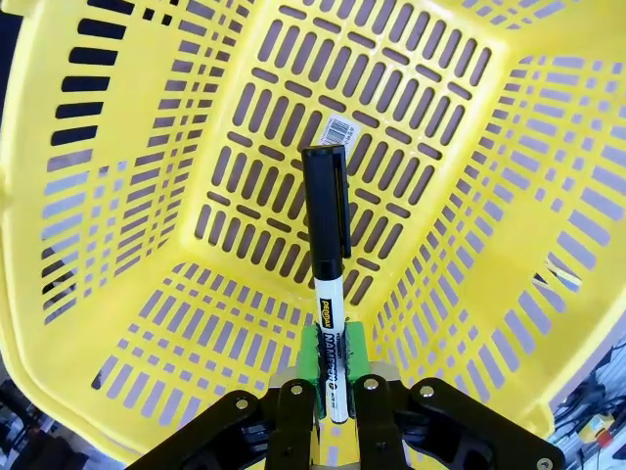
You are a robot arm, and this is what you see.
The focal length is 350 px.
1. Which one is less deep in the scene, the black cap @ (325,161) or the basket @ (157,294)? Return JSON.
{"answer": "black cap"}
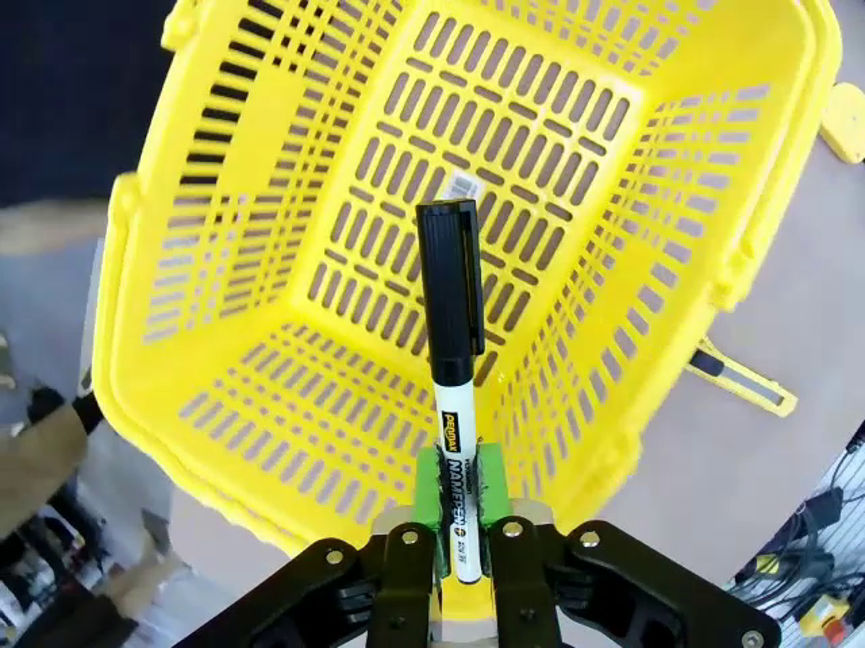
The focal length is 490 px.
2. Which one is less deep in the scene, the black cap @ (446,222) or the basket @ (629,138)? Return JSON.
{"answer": "black cap"}
